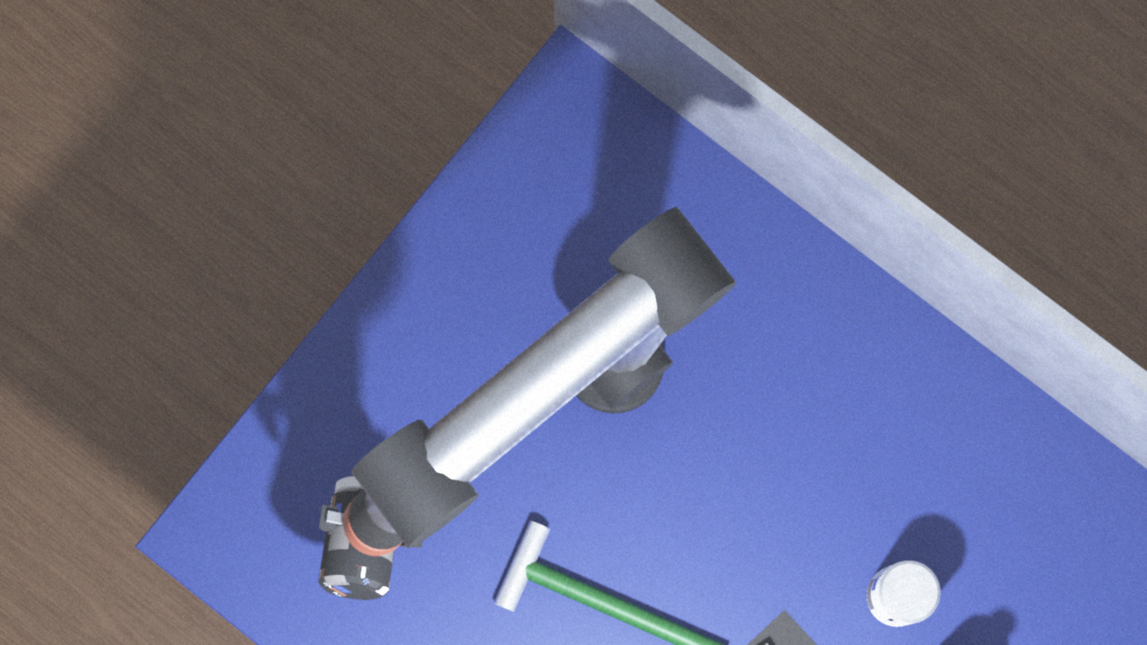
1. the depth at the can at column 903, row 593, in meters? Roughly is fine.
approximately 2.8 meters
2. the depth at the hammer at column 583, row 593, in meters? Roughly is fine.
approximately 2.8 meters
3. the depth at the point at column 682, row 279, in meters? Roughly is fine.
approximately 2.5 meters
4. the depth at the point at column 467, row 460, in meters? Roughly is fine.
approximately 2.5 meters
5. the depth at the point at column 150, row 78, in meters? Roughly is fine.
approximately 3.7 meters
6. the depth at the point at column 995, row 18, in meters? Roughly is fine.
approximately 3.7 meters
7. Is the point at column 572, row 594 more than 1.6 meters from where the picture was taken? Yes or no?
yes
